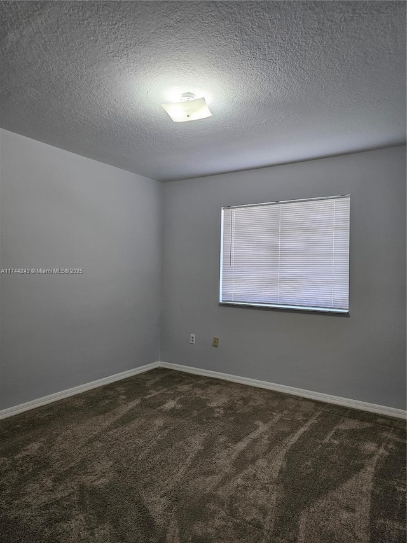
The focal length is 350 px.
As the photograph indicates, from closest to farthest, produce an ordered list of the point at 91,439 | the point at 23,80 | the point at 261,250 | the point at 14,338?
the point at 23,80, the point at 91,439, the point at 14,338, the point at 261,250

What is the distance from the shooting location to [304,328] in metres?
3.72

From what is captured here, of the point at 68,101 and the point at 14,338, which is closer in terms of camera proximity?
the point at 68,101

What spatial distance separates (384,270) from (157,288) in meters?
2.72

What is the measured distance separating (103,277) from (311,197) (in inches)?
95.6

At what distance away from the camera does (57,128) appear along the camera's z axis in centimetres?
300

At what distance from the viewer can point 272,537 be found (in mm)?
1708

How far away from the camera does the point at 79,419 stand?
302 centimetres

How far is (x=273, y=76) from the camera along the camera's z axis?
2.13m

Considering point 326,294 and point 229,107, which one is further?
point 326,294

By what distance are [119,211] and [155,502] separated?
3.07 meters

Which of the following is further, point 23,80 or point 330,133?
point 330,133

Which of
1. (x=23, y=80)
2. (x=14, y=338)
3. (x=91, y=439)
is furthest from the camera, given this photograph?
(x=14, y=338)

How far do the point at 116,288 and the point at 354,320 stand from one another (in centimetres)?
261

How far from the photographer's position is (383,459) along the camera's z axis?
8.06ft

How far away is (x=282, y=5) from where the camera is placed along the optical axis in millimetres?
1564

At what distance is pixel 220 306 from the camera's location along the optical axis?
14.1ft

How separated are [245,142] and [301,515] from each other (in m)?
2.83

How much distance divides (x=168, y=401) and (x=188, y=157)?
2.49 meters

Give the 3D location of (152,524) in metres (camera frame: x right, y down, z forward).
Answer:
(-0.26, 1.27, 1.77)

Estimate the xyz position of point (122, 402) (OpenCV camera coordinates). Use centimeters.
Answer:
(-79, 127, 343)

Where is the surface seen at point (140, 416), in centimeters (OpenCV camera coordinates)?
(-56, 128, 313)

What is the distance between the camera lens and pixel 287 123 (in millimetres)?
2814
